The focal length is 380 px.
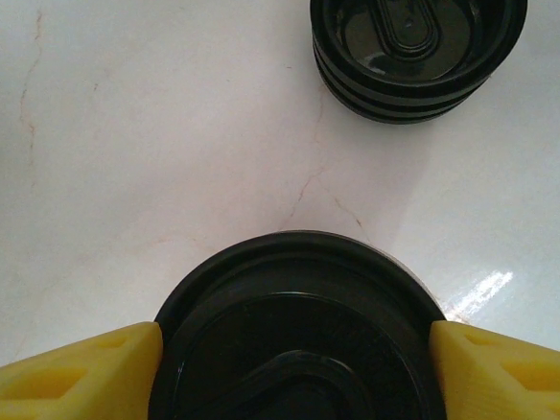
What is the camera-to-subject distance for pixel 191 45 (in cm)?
20.9

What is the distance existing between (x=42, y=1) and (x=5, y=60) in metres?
0.040

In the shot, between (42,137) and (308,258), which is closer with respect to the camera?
(308,258)

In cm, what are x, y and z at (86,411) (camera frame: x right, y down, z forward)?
(-3.2, 3.3, 6.3)

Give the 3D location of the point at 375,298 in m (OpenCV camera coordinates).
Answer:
(0.023, 0.021, 0.090)

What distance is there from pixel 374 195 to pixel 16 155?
20.0cm

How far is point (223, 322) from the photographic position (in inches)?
3.54

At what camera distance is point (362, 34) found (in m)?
0.177

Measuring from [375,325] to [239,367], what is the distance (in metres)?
0.034

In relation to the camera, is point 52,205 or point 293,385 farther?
point 52,205

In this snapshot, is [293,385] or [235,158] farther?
[235,158]

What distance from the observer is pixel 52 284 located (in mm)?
210

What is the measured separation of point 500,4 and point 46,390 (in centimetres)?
20.2

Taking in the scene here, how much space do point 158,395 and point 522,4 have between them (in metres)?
0.191

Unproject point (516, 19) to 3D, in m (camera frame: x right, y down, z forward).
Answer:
(0.097, -0.078, 0.149)

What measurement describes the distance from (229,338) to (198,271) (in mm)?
21

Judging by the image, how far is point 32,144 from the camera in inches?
8.36

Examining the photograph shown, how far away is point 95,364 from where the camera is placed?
0.072 metres

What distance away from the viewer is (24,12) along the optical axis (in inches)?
8.44

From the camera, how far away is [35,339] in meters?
0.209

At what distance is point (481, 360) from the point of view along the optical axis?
7.0 centimetres
